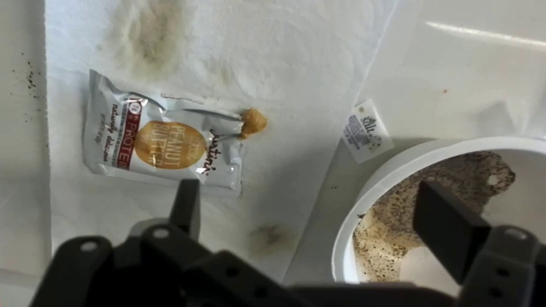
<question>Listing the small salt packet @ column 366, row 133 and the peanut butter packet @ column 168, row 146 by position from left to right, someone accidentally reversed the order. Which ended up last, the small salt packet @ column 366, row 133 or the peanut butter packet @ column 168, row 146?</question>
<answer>the peanut butter packet</answer>
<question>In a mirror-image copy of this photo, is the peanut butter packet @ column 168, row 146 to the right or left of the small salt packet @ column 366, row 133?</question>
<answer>right</answer>
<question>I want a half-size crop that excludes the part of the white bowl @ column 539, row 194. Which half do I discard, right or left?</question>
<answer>right</answer>
